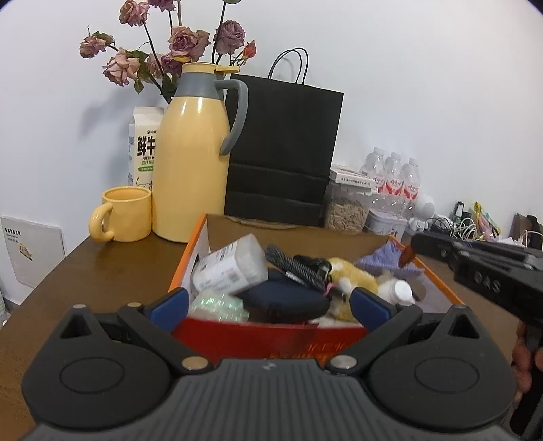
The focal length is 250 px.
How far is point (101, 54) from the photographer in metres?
0.478

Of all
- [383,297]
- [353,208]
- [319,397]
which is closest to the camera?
[319,397]

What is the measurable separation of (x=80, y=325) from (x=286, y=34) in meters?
0.705

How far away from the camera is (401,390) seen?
44 mm

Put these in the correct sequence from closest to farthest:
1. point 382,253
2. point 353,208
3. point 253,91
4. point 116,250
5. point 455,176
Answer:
1. point 116,250
2. point 382,253
3. point 253,91
4. point 353,208
5. point 455,176

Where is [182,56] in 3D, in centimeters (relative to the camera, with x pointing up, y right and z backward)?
(30.2, -15.6, -35.7)

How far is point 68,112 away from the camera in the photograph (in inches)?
20.69

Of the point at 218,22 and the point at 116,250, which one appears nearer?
the point at 116,250

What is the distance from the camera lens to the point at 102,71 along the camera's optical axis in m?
0.500

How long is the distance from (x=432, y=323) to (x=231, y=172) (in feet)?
1.663

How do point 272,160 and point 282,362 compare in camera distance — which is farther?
point 272,160

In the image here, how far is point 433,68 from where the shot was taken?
55.5 cm

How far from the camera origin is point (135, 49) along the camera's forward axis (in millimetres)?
489

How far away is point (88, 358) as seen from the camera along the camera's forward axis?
50mm

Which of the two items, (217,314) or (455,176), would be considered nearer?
(217,314)

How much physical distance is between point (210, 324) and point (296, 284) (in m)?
0.119

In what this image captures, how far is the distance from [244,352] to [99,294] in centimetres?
20.6

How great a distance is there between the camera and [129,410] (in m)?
0.037

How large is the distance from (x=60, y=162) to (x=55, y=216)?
0.643ft

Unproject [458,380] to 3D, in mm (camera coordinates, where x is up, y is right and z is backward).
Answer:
(-39, 47, -41)

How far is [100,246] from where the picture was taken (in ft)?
1.180

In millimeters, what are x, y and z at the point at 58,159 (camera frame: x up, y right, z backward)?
(212, -672, -574)

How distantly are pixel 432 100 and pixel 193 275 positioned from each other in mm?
810
